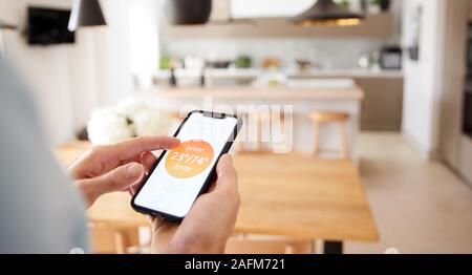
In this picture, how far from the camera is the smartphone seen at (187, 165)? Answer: 0.812 metres
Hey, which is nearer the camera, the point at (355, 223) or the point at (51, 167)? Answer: the point at (51, 167)
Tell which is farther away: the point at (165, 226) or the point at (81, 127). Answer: the point at (81, 127)
